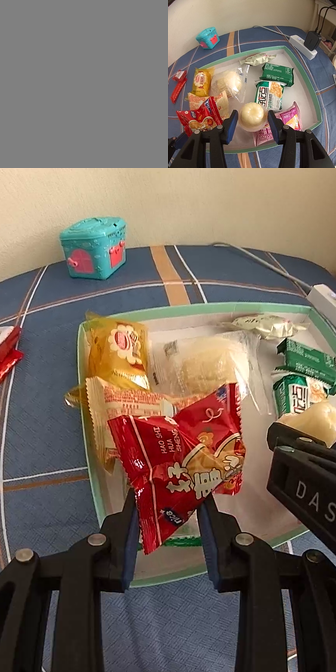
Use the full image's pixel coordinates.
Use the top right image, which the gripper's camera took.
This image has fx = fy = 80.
Between the red packet located at (198, 120) and the pink packet located at (290, 116), which is nearer the lens? the red packet
Would you say the pale yellow jelly cup located at (252, 112) sits under 4 cm away from the camera? no
How far away does the white power strip located at (303, 47) sit from the point where this was shot? Use centimetres. ~21.5 cm
Are the camera and the spot at pixel (233, 96) separated by more than 9 cm? yes
distance from camera to the spot at pixel (200, 82)? Use centimetres. ~16.0 cm
Distance of the spot at pixel (280, 57) from the lens? Use centimetres. ~22.6 cm
Tell me how much more distant the spot at pixel (279, 30) is than the spot at pixel (290, 85). Use centimetres. ~15.3 cm
is the spot at pixel (253, 57) nearer to camera compared to the spot at pixel (246, 107) no
